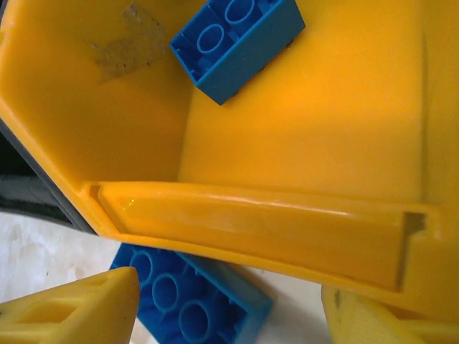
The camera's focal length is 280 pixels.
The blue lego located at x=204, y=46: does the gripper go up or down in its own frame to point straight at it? Up.
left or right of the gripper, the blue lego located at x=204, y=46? Left.
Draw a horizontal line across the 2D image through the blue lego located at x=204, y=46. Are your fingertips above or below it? Below.
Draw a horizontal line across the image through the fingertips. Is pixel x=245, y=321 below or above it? Below.
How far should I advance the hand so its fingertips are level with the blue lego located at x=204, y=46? 0.060 metres.
